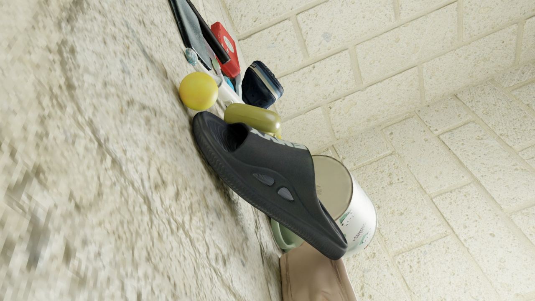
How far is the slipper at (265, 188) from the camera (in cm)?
46.1
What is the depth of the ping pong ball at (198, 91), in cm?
39.9
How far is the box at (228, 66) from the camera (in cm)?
85.7
